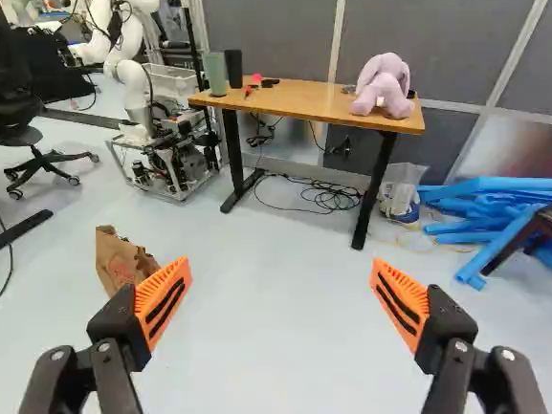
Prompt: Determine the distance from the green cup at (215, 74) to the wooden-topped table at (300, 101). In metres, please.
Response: Estimated: 0.407 m.

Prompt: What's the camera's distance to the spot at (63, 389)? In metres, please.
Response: 0.089 m, roughly.

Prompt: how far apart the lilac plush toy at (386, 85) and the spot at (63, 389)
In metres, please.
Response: Roughly 1.092 m in a straight line.

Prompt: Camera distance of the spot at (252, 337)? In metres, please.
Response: The spot at (252, 337) sits about 0.922 m away.

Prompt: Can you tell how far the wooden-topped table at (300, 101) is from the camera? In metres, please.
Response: It's about 1.083 m away.

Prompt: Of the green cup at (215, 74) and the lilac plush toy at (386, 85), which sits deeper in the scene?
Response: The green cup, it's more distant.

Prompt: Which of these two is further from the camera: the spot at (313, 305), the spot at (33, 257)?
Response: The spot at (33, 257) is the more distant one.

